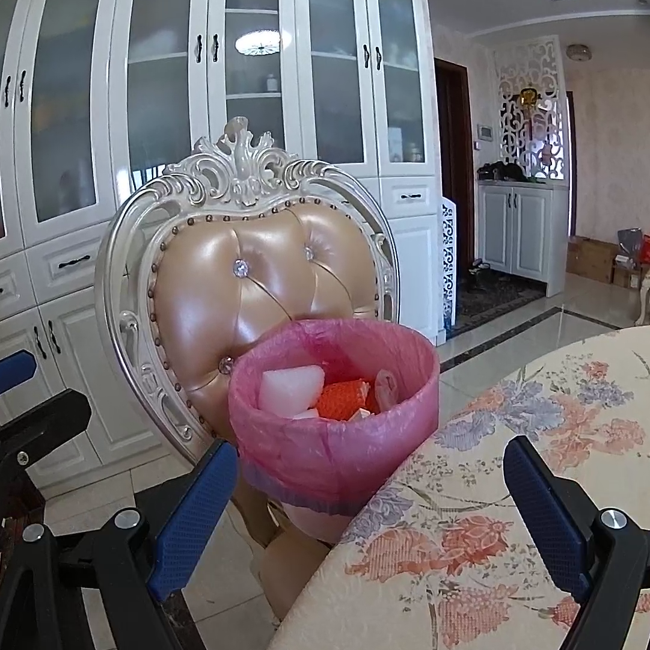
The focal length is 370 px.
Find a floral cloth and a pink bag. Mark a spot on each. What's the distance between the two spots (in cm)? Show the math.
Floral cloth: pixel (433, 617), depth ≈ 17.9 cm
Pink bag: pixel (320, 465), depth ≈ 31.1 cm
Gap across the image ≈ 10.3 cm
Depth gap = 31.1 - 17.9 = 13.2 cm
Straight-line distance = √(gap across the image² + depth gap²) = √(10.3² + 13.2²) = 16.7 cm
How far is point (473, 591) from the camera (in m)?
0.193
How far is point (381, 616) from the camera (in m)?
0.182
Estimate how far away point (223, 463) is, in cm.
9.9
